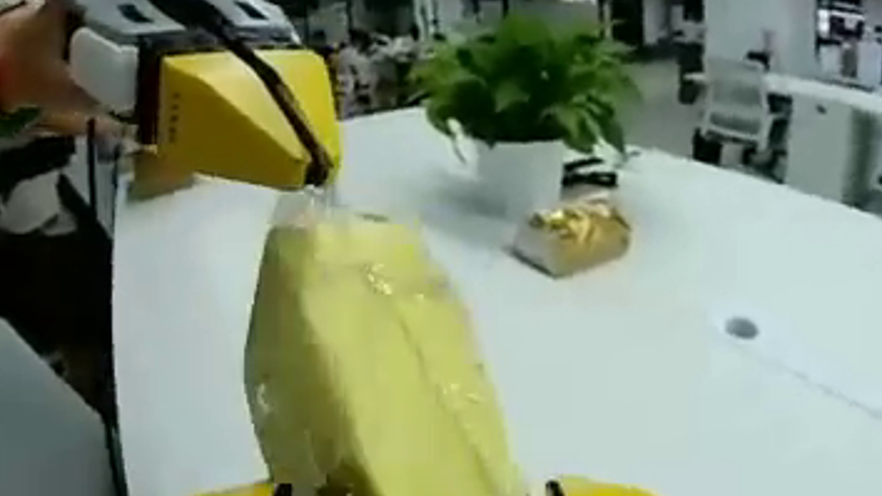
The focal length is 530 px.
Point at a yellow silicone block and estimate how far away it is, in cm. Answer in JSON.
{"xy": [377, 419], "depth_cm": 9.7}
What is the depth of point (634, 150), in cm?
114.5
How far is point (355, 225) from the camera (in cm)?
12.4
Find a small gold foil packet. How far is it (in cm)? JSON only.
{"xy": [571, 238], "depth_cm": 65.2}
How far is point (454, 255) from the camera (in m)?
0.76
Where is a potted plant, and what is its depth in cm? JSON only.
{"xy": [531, 90], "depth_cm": 74.9}
